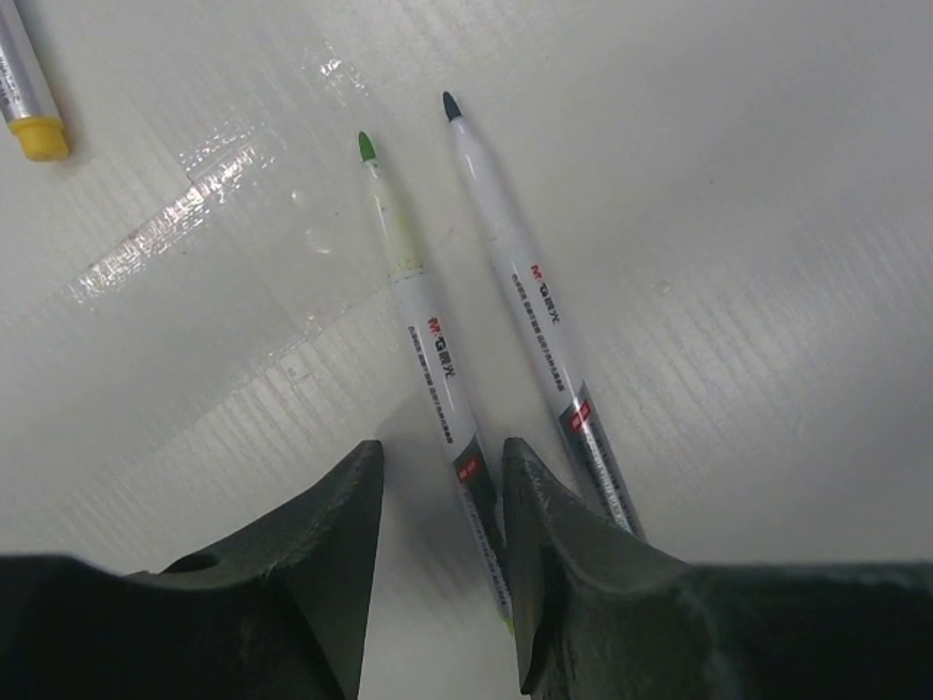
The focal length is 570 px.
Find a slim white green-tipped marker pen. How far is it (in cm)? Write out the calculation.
Location: (445, 394)
Endpoints: (359, 135), (504, 569)
Size in pixels = sqrt((504 - 359)^2 + (569 - 135)^2) = 458 px
Physical size: about 11.6 cm
Distance = focal length * physical size / size in pixels = 570 * 11.6 / 458 = 14.4 cm
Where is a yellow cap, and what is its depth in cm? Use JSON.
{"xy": [40, 134], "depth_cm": 13.2}
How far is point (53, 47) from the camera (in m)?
0.135
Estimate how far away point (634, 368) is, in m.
0.146
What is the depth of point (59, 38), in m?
0.135
